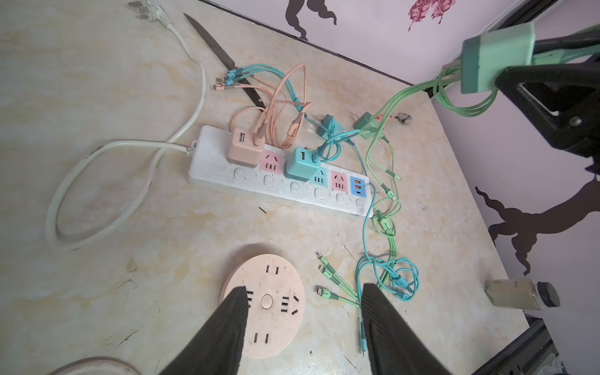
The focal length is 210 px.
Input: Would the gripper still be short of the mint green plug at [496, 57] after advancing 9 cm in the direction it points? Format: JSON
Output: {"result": true}
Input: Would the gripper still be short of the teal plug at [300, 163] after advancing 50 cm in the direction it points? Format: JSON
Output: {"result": false}
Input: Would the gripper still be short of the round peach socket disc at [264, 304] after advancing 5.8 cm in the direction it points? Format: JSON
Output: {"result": true}
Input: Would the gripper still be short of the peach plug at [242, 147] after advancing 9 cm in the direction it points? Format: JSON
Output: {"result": true}
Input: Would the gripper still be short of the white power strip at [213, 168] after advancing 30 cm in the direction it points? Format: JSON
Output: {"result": false}
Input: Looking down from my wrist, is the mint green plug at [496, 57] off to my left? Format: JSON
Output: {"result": false}
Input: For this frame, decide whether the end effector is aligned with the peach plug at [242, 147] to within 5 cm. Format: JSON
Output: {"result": false}
